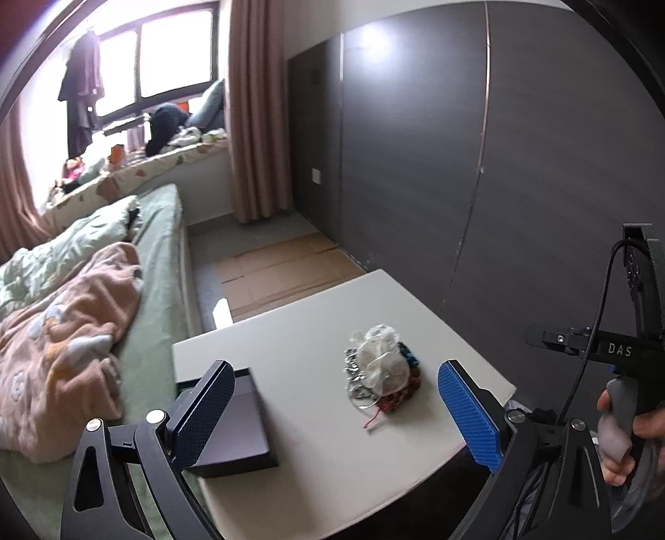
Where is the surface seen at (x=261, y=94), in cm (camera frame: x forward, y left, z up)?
(123.3, 46.2, 123.5)

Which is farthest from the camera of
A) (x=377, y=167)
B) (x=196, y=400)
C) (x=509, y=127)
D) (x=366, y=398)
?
(x=377, y=167)

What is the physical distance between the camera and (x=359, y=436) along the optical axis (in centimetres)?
28.4

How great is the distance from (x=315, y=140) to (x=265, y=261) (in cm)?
77.1

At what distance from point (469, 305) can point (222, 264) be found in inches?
50.54

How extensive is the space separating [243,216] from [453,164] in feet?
4.705

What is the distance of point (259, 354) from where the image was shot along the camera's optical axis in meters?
0.385

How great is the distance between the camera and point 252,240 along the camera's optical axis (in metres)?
1.606

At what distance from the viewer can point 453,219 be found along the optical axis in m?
0.732

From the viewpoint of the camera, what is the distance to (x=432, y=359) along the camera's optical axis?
1.221 ft

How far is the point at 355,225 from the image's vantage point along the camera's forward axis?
1271mm

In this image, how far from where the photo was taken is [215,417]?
85 mm

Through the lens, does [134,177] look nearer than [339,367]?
No

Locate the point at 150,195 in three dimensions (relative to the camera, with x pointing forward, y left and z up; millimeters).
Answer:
(1157, 1088, 552)

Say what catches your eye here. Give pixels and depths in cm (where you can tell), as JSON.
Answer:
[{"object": "white table", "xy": [316, 465], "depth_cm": 25.3}, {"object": "dark wardrobe wall", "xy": [478, 166], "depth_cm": 57.8}, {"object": "pink blanket", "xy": [62, 341]}, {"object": "open black box", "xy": [237, 428], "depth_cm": 24.9}]

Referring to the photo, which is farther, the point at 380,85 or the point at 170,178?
the point at 170,178

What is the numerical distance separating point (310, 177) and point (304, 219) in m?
0.368

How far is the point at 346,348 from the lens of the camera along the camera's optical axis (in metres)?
0.398
